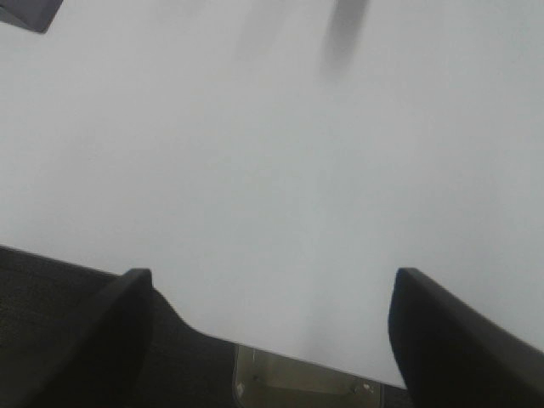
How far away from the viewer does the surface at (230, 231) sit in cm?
33.2 cm
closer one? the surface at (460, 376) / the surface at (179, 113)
the surface at (460, 376)
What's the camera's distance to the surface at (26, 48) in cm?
40.4 cm
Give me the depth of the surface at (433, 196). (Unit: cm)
34.2 cm
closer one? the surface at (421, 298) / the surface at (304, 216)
the surface at (421, 298)
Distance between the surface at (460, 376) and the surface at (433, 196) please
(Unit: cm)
27.6 cm
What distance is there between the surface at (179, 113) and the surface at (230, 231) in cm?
11.9 cm
